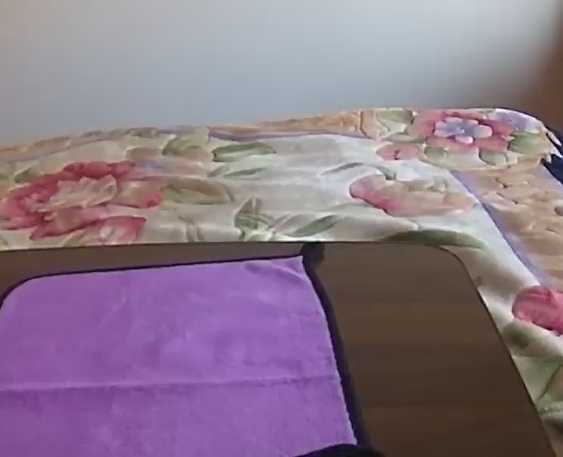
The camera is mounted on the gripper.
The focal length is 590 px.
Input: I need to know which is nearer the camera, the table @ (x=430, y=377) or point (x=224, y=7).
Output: The table @ (x=430, y=377)
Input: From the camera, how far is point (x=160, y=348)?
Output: 16.1 inches
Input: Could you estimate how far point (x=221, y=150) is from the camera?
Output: 36.9 inches
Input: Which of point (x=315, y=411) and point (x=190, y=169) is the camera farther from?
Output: Point (x=190, y=169)
